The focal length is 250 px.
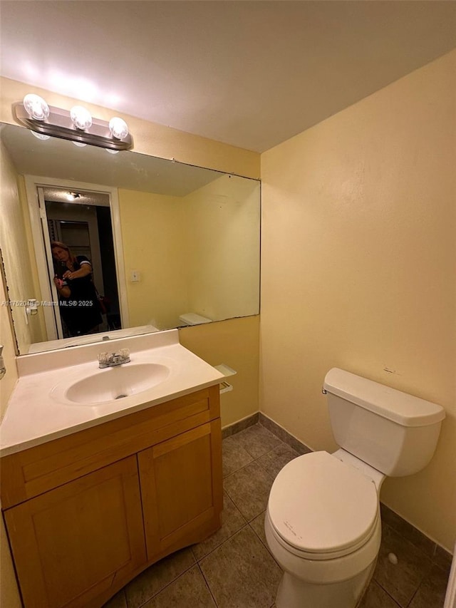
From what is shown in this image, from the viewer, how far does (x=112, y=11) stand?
0.76 meters

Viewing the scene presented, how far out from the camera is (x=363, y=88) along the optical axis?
1106mm

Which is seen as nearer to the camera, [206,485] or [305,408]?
[206,485]

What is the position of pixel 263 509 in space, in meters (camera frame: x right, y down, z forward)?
(0.19, 1.12, 1.38)

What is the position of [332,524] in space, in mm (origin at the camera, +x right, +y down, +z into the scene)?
(354, 747, 855)

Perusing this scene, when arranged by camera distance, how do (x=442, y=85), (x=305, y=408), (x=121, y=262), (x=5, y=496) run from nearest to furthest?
(x=5, y=496)
(x=442, y=85)
(x=121, y=262)
(x=305, y=408)

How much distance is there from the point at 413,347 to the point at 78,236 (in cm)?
165

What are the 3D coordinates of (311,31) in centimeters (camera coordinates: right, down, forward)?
(28, -91, 84)

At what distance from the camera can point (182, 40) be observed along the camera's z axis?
0.88m

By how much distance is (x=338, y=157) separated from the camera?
129cm

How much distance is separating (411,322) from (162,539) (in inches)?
55.4

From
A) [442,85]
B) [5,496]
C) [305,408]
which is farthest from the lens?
[305,408]

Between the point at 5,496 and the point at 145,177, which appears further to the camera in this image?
the point at 145,177

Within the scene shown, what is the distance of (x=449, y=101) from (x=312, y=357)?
4.23ft

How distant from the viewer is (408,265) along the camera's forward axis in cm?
109

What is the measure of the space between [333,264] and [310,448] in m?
1.21

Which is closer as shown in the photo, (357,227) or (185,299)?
(357,227)

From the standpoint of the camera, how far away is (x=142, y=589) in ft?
3.44

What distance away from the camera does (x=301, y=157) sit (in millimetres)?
1482

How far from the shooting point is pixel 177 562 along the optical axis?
1.14m

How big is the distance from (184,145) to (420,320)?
1.52 meters

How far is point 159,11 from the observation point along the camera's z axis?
764 mm

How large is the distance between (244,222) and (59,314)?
1308 mm
